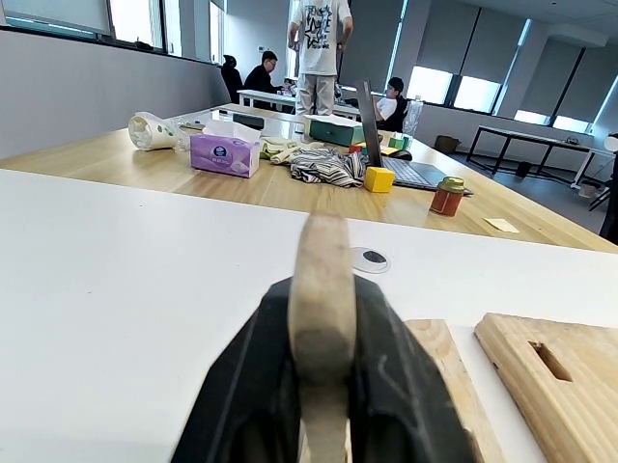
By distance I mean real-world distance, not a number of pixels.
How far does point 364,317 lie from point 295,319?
0.051 feet

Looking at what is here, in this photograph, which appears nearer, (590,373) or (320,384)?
(320,384)

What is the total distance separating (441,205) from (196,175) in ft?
1.560

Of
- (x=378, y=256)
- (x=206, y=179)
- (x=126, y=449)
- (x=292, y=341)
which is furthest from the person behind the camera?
(x=206, y=179)

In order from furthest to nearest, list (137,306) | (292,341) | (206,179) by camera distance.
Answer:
1. (206,179)
2. (137,306)
3. (292,341)

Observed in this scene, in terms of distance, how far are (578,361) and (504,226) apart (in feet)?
1.354

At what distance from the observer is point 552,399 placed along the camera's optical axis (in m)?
0.183

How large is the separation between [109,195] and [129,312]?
0.243 m

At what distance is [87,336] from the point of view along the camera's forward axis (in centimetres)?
20.3

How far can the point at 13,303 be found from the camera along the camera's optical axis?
0.706 ft

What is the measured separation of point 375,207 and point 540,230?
334mm

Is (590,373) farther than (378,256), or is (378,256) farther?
(378,256)

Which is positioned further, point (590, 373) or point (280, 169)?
point (280, 169)

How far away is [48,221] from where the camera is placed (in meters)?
0.317

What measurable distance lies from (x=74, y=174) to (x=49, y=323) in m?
0.370

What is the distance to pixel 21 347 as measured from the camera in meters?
0.186

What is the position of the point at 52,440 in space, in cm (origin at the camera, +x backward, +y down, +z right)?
(-14.7, 9.5, -13.6)

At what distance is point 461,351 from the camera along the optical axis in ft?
0.805

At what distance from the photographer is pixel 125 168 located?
51.9 centimetres

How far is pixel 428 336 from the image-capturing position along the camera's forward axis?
22.2 centimetres

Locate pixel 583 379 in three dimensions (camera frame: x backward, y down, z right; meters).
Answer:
(-0.199, 0.086, 0.183)

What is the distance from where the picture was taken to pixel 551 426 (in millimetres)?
174

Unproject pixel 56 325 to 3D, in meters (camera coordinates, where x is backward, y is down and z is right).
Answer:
(-0.206, 0.050, -0.185)
